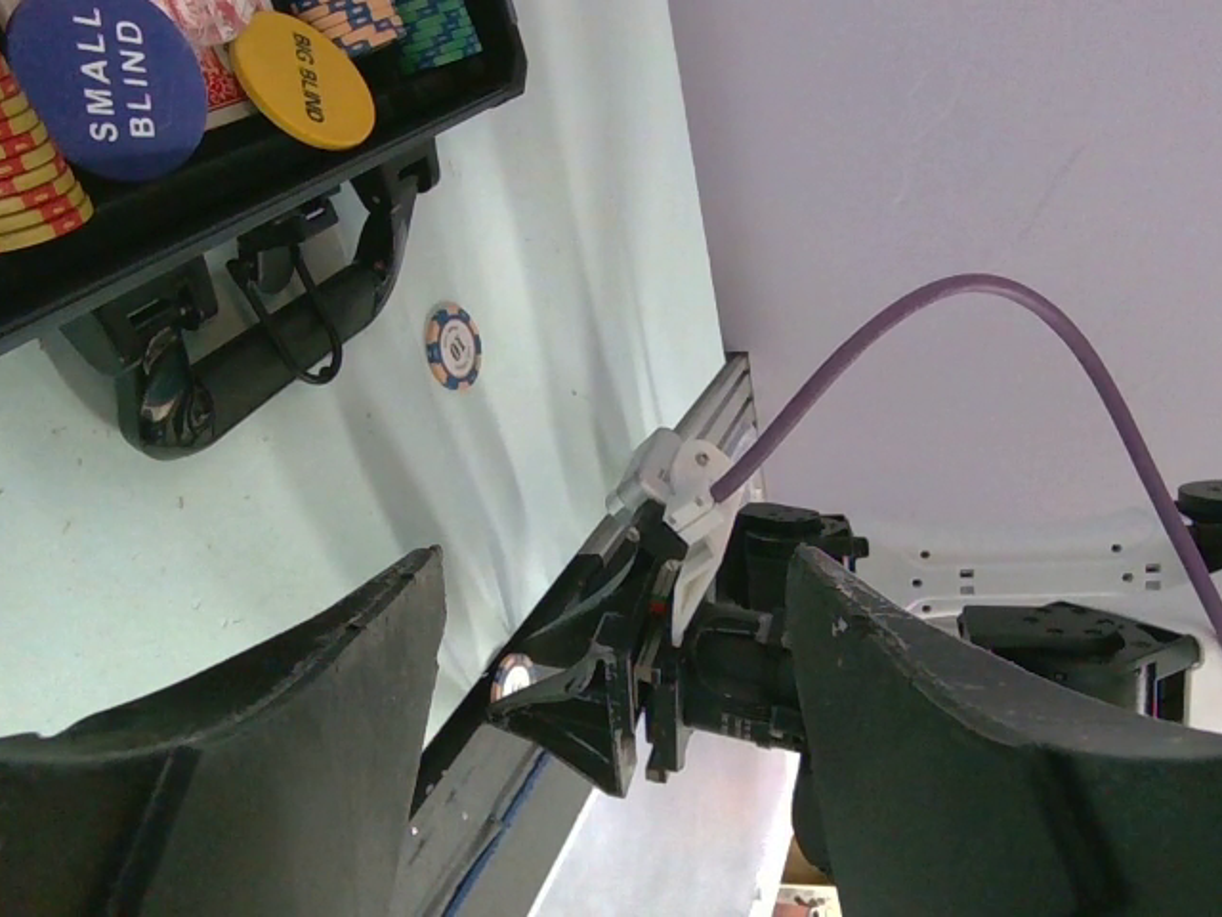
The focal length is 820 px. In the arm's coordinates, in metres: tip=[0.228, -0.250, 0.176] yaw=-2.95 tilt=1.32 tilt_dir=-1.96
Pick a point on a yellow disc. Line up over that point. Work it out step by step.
Yellow disc: at (304, 85)
Where the gripper would land: (44, 553)
Offset right in the picture ~ 0.047 m
Offset up in the picture ~ 0.147 m
Picture right, in the arm's axes = (cos(yaw), sin(yaw)) = (cos(-2.95), sin(-2.95)) = (-0.982, -0.190)
Picture up, in the arm's axes = (-sin(yaw), cos(yaw)) = (0.190, -0.982)
Move = offset right * picture right + offset up * picture up = 0.047 * (-0.982, -0.190) + 0.147 * (0.190, -0.982) = (-0.018, -0.153) m
Goal = tip + move = (0.228, -0.250) + (-0.018, -0.153) = (0.210, -0.403) m
Distance to move = sqrt((-0.018)**2 + (-0.153)**2) = 0.154 m
Already lined up (within 0.02 m)? 0.154 >= 0.02, so no
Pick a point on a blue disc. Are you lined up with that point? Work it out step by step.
Blue disc: at (102, 56)
Where the gripper would land: (44, 553)
Offset right in the picture ~ -0.014 m, after correcting for the viewing angle (in raw pixels, the point is right of the landing spot)
Offset up in the picture ~ 0.125 m
Picture right, in the arm's axes = (cos(yaw), sin(yaw)) = (cos(-2.95), sin(-2.95)) = (-0.982, -0.190)
Picture up, in the arm's axes = (-sin(yaw), cos(yaw)) = (0.190, -0.982)
Move = offset right * picture right + offset up * picture up = -0.014 * (-0.982, -0.190) + 0.125 * (0.190, -0.982) = (0.037, -0.120) m
Goal = tip + move = (0.228, -0.250) + (0.037, -0.120) = (0.265, -0.370) m
Distance to move = sqrt(0.037**2 + (-0.120)**2) = 0.126 m
Lined up (within 0.02 m)? 0.126 >= 0.02, so no
